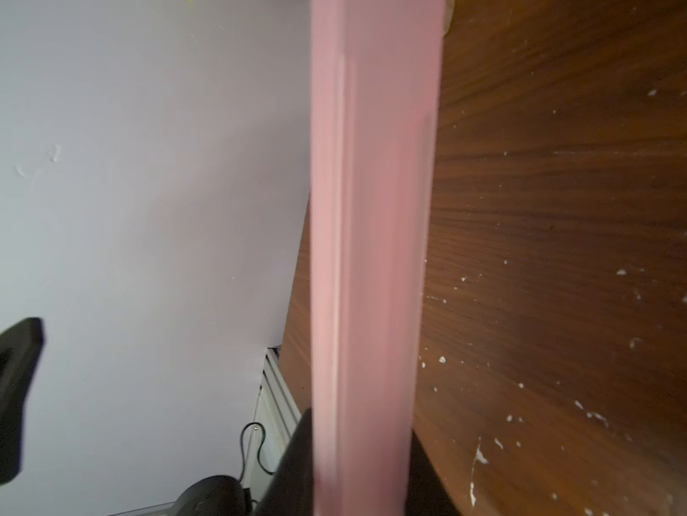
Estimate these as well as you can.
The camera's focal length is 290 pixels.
Check: the surface at [175, 324] nearer than 700 millimeters to camera?
Yes.
How far is the surface at [604, 431] from where the picture was taken? Answer in a sentence.
The camera is 119 millimeters from the surface at [604, 431].
Depth of the surface at [537, 104] from the viewer? Tell me briefly.
Maybe 165 millimeters.
Roughly how far is the surface at [488, 314] from the surface at [175, 324] in the actual scene? Answer in a sentence.
I'd say 496 millimeters.
In three-dimensional space, how far apart are the surface at [279, 50] and the surface at [537, 104]? Tell me briefly.
~432 millimeters
Looking at this photo, what's the depth of the surface at [488, 314]? Tell me briefly.
Close to 171 millimeters.
Does the surface at [593, 290] appear closer to the camera than the surface at [190, 387] in this picture?
Yes.
How far away from the viewer does the surface at [279, 50] sit? Tell me briefly.
Approximately 464 millimeters.
